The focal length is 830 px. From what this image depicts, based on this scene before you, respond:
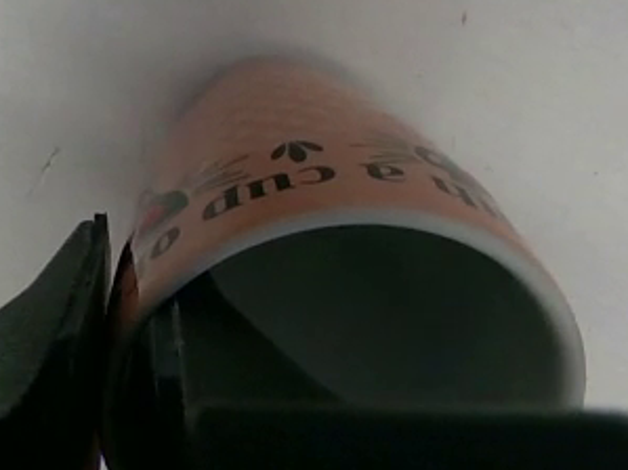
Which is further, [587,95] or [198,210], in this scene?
[587,95]

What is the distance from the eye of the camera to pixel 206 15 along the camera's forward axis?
177 mm

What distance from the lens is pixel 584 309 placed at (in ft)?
0.824

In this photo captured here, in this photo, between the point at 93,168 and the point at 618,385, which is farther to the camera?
the point at 618,385

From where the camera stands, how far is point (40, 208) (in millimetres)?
187

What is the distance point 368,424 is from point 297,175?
7.7 cm

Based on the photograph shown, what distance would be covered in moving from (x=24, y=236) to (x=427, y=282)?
0.096 metres

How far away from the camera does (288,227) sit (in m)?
0.102

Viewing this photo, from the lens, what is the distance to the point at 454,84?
0.204 m

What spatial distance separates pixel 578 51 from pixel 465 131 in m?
0.033

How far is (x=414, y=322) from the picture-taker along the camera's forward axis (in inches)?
6.04

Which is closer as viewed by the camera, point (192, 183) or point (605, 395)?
point (192, 183)

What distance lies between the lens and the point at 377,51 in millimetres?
193

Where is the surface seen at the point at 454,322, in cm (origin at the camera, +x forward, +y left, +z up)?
(14.6, -2.3, -1.4)

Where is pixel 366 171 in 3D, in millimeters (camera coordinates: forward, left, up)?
(111, -7, 9)

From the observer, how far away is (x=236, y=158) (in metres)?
0.122

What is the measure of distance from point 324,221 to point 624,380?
19.5 centimetres

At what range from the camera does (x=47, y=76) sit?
17.3 cm

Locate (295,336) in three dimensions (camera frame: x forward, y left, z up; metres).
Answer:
(0.160, 0.004, -0.019)

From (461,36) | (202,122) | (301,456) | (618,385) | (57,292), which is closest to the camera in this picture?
(301,456)

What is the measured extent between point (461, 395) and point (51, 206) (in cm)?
10.1

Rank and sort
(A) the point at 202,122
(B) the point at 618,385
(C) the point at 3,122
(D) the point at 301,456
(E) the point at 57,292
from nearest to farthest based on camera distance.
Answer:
(D) the point at 301,456, (E) the point at 57,292, (A) the point at 202,122, (C) the point at 3,122, (B) the point at 618,385
